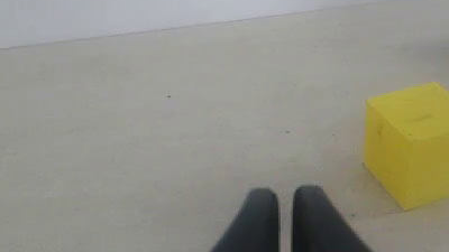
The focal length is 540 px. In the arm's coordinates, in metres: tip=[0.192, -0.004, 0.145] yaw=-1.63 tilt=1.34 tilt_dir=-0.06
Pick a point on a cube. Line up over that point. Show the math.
Cube: at (424, 143)
Where the gripper would land: below the picture
Offset right in the picture ≈ 0.100 m
Offset up in the picture ≈ 0.200 m
Picture right, in the arm's axes = (cos(yaw), sin(yaw)) = (cos(-1.63), sin(-1.63)) = (-0.059, -0.998)
Picture up, in the arm's axes = (-sin(yaw), cos(yaw)) = (0.998, -0.059)
Move = offset right × picture right + offset up × picture up = 0.100 × (-0.059, -0.998) + 0.200 × (0.998, -0.059) = (0.194, -0.112) m
New position = tip + move = (0.192, -0.004) + (0.194, -0.112) = (0.386, -0.116) m
Length of the move = √(0.194² + (-0.112)²) = 0.224 m
Lined up before moving (within 0.02 m)? 0.224 ≥ 0.02, so no
